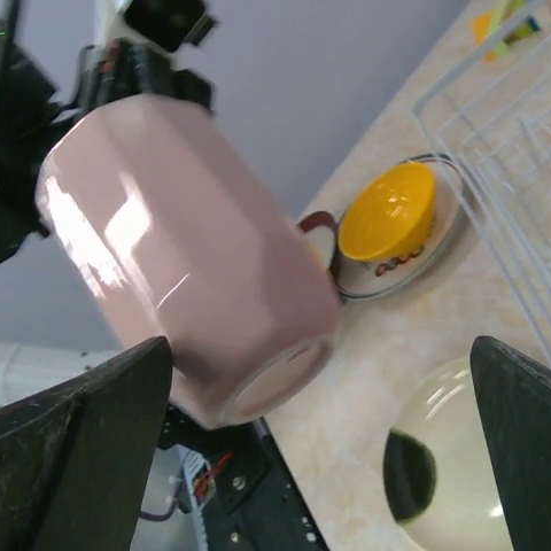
Q: My fingers vs the orange bowl located at 388,211: how far apart, left to right (cm)? Roughly is fine.
A: 6 centimeters right.
Q: For this image, determine the depth of the orange bowl located at 388,211. I need it in cm. Roughly is fine.
A: 55 centimeters.
